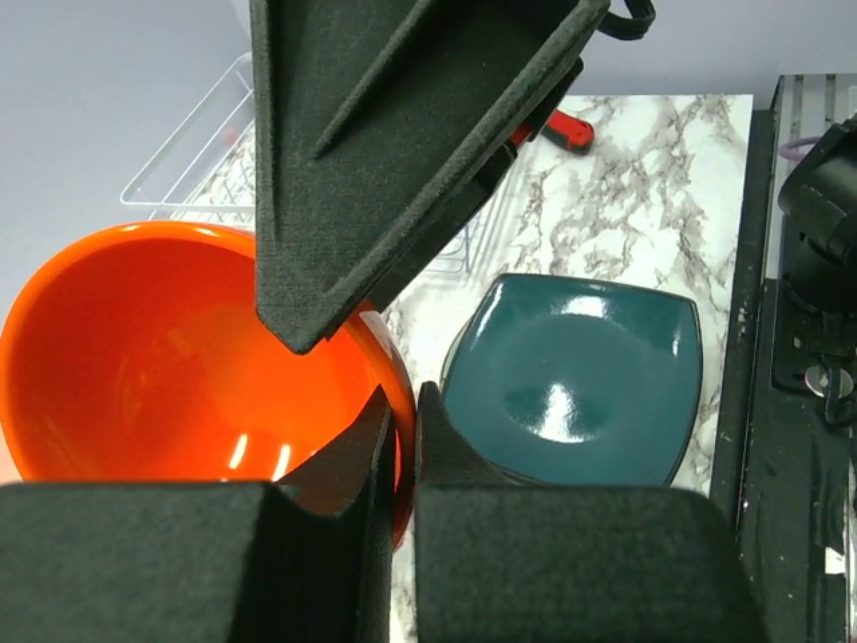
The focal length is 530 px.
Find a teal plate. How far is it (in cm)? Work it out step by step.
Location: (572, 382)
Endpoints: (449, 364), (698, 400)
Span in pixels = √((698 − 449)² + (400 − 364)²) = 252 px
Real span ≈ 18.9 cm
Depth = focal length × real span ÷ span in pixels = 530 × 18.9 ÷ 252 = 39.8 cm
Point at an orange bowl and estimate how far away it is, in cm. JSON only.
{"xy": [143, 371], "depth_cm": 16.3}
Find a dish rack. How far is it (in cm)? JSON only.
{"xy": [197, 180], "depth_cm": 78.7}
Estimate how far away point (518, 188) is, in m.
0.601
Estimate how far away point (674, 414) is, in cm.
36.9
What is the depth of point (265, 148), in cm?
9.6
